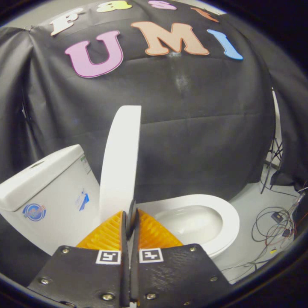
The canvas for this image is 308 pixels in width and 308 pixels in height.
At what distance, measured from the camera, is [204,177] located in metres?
0.756

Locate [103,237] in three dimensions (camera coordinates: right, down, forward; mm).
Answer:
(-35, 72, 82)

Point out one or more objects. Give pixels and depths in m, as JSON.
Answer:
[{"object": "tank", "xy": [47, 187], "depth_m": 0.214}]

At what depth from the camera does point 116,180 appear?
0.131 m

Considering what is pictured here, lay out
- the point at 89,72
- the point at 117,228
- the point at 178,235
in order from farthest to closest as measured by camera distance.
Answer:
the point at 89,72 → the point at 178,235 → the point at 117,228

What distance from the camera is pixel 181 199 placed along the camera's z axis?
469mm

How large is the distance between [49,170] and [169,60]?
71.8 cm

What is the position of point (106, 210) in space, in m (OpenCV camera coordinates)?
(-0.046, 0.065, 0.124)

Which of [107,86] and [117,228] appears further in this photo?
[107,86]

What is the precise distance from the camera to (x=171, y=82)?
589 mm

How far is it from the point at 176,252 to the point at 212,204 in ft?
1.385

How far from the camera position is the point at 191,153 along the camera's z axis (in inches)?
27.82

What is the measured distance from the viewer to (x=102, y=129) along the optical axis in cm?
64.4

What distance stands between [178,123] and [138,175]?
36.5 cm

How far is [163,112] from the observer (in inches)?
25.06

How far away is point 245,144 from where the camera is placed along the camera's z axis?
70.2 cm

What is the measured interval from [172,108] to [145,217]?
0.609 m

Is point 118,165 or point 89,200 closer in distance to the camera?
point 118,165
